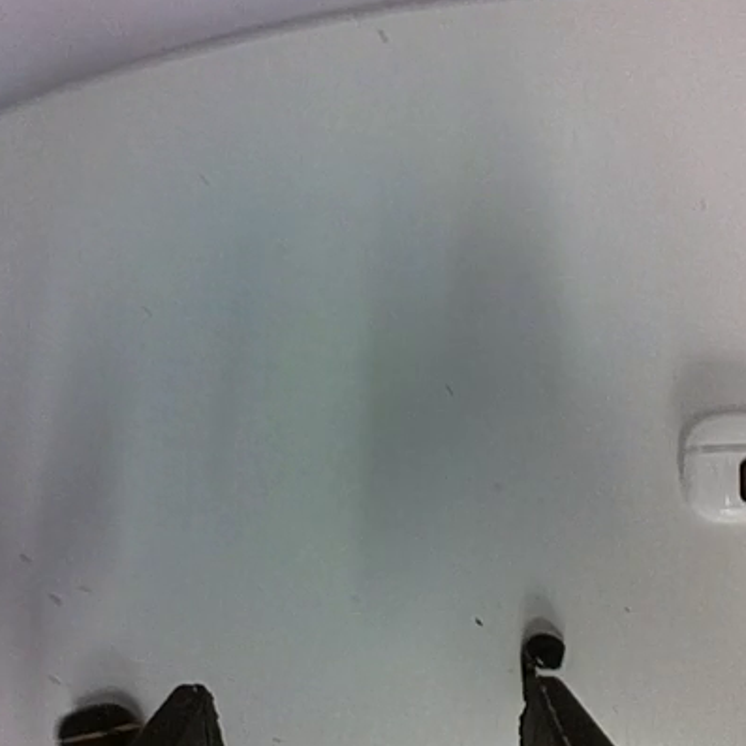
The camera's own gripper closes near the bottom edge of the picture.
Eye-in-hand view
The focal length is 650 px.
Would the gripper have to move left or right to meet the loose black earbud @ (x=540, y=649)? Answer in a sentence.
The loose black earbud @ (x=540, y=649) lies to the gripper's right.

Compute the distance between the fingertips and the white case @ (x=741, y=466). Answer in a sentence.
From the end effector fingertips to the white case @ (x=741, y=466) it is 20.5 cm.

How far ahead, along the approach direction, is the loose black earbud @ (x=540, y=649) from the gripper fingers? Answer in a sentence.
Moving straight along its axis, the tool tip reaches the level of the loose black earbud @ (x=540, y=649) after 11.8 cm.

